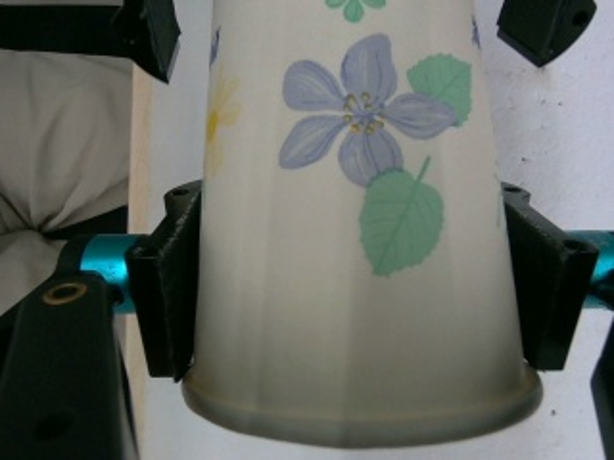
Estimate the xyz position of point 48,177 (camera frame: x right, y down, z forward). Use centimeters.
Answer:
(-24.2, -5.0, 39.0)

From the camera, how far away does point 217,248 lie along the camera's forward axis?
7.0 cm

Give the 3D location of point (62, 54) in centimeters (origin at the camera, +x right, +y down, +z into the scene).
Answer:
(-24.3, -17.5, 41.3)

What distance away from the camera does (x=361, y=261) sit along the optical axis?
60 mm

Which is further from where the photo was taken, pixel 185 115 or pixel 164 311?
pixel 185 115

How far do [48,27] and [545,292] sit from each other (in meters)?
0.572

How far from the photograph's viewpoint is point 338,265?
6.0 centimetres

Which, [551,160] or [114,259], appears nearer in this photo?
[114,259]

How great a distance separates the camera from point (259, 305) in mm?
63

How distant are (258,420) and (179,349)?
0.026 metres

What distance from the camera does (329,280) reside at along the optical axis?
0.199 feet

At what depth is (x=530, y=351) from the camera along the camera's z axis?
8.2cm

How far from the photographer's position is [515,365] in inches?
2.63

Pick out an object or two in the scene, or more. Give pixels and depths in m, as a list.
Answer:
- cup [354,238]: 0.060 m

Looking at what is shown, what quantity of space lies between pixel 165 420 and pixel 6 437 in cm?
17.7

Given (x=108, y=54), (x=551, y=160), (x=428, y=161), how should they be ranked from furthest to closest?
(x=108, y=54)
(x=551, y=160)
(x=428, y=161)

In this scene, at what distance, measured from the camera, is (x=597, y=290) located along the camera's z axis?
74mm

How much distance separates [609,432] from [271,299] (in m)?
0.059
